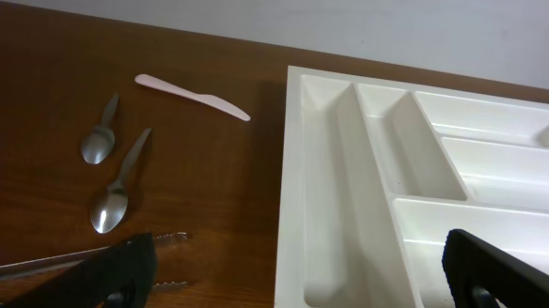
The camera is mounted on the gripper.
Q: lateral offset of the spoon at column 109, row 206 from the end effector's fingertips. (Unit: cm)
16.1 cm to the left
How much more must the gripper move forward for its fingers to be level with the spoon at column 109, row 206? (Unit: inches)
5.2 in
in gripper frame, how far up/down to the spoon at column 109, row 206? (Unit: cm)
8.9 cm down
